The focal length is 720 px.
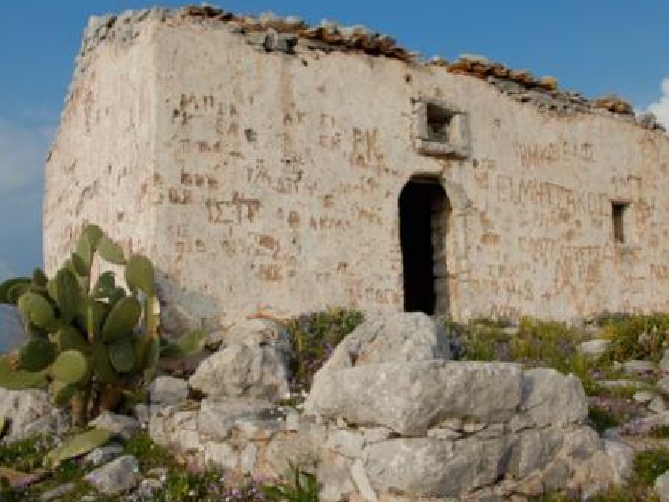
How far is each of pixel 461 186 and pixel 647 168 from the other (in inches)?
207

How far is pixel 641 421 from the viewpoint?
621cm

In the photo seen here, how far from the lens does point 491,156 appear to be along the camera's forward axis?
11251 millimetres

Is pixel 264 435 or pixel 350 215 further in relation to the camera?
pixel 350 215

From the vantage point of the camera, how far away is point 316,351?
26.1 feet

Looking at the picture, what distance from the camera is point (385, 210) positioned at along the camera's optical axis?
989 centimetres

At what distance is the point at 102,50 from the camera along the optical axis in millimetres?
9756

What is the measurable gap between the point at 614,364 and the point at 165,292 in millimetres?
5201

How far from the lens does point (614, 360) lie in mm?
8581

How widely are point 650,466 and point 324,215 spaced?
16.9ft

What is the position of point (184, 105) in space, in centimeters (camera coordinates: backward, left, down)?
(-848, 175, -169)

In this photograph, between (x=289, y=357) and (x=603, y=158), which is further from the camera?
(x=603, y=158)

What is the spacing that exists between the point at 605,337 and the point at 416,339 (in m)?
3.75

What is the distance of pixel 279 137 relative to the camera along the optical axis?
912 cm

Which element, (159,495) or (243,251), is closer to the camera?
(159,495)

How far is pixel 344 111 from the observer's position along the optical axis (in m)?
9.71

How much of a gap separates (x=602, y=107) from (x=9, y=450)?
11.4m

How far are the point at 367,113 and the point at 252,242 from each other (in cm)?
261

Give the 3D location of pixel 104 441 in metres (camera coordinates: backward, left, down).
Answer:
(-6.06, 1.93, 1.60)

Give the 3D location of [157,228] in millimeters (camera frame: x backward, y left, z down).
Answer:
(-8004, 1949, -247)

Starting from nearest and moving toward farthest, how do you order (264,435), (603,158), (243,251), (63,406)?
(264,435) < (63,406) < (243,251) < (603,158)

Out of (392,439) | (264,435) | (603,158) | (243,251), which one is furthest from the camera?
(603,158)

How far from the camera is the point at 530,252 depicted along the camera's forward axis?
37.6ft
